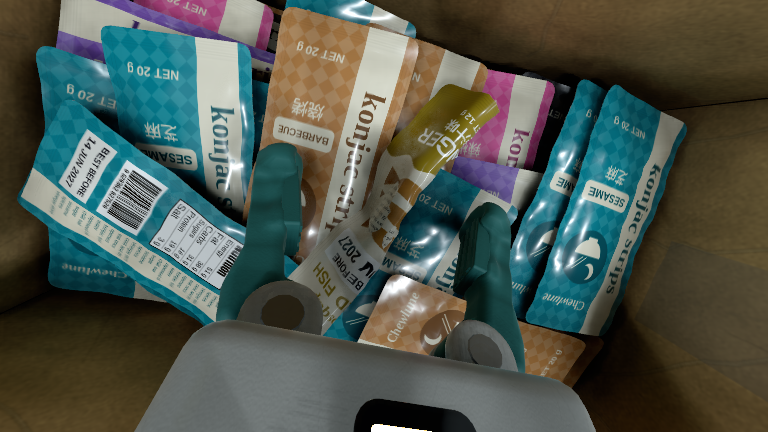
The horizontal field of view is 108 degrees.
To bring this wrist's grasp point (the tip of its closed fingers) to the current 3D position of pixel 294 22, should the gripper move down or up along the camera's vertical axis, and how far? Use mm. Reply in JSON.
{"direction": "up", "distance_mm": 78}

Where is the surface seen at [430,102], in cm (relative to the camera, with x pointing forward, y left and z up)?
(13.1, -2.2, 5.3)

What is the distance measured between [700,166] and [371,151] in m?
0.18

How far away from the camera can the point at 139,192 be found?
127 mm

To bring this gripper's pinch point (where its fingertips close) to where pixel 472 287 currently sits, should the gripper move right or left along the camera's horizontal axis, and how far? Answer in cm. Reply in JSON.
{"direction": "right", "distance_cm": 2.9}

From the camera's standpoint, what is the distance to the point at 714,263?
0.14 metres

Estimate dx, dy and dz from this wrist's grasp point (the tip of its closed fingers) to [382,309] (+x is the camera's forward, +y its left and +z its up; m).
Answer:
(0.019, 0.003, -0.057)

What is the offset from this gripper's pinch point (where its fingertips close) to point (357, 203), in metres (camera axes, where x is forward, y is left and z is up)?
(0.014, 0.015, -0.004)

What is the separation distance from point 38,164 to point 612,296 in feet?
0.98

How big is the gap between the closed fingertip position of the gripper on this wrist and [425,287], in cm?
5.3

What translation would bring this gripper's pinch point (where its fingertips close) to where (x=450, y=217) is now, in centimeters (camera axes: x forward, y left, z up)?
(1.6, -3.1, -1.0)

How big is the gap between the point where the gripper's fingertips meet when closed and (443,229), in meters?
0.04

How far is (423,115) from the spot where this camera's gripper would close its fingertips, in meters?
0.04

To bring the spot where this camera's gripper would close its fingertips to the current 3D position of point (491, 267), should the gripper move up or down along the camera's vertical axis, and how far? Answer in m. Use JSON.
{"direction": "down", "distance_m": 0.027}

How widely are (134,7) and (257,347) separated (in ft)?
0.60

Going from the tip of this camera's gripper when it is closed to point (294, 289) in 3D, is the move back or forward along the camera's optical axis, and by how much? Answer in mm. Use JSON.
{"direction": "back", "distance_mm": 55}

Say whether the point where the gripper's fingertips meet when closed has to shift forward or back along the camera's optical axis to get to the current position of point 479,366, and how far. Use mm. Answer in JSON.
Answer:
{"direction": "back", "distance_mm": 69}

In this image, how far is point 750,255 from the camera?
128 mm

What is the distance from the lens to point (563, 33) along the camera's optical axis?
0.13 meters

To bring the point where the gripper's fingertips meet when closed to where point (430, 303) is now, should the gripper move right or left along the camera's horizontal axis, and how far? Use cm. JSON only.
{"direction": "right", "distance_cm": 2.2}
